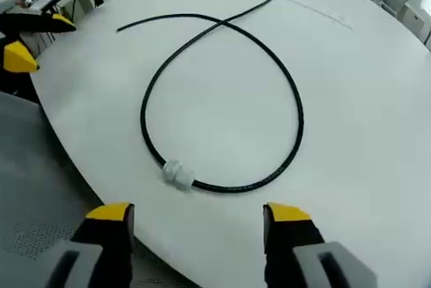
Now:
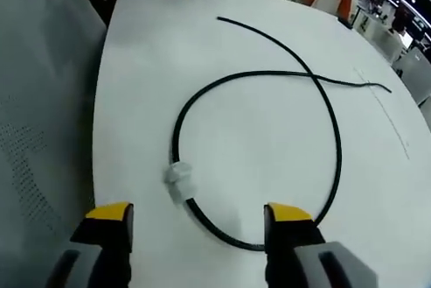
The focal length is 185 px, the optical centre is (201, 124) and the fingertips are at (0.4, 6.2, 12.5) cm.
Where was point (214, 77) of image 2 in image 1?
[149, 79]
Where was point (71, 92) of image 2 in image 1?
[52, 176]
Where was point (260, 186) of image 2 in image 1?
[239, 139]
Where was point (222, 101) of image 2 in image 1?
[167, 91]
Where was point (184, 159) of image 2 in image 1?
[168, 158]
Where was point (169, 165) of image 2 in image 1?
[161, 170]
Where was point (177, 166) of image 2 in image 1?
[168, 166]
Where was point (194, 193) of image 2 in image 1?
[193, 175]
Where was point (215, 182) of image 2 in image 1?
[202, 157]
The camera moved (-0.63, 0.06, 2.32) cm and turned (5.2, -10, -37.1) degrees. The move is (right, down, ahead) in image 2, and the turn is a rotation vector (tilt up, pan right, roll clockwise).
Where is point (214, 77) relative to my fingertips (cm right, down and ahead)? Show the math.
Same point in image 1: (149, 79)
Lens distortion: small
Corrected for the turn = (149, 79) rotated by (-5.2, 10, 37.1) degrees = (212, 85)
Parallax in y = 85 − 77 = 8 px, too small to triangulate
Depth ≈ 24.0 cm
Right of the camera = (x − centre x) × depth ÷ focal length = (214 − 201) × 24.0 ÷ 185 = 1.7 cm
Down from the camera = (y − centre y) × depth ÷ focal length = (77 − 124) × 24.0 ÷ 185 = -6.1 cm
Offset = (right, down, depth) − fingertips = (1.7, -6.1, 24.0) − (0.4, 6.2, 12.5) = (1.3, -12.3, 11.5) cm
Between the fingers? no
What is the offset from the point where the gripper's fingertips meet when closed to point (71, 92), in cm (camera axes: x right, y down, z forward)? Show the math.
Same point in image 1: (52, 176)
Lens distortion: too large to triangulate
Depth ≈ 20.4 cm
Right of the camera ≈ -17.8 cm
Down from the camera ≈ -4.4 cm
Offset = (right, down, depth) − fingertips = (-17.8, -4.4, 20.4) − (0.4, 6.2, 12.5) = (-18.2, -10.6, 7.9) cm
Between the fingers? no
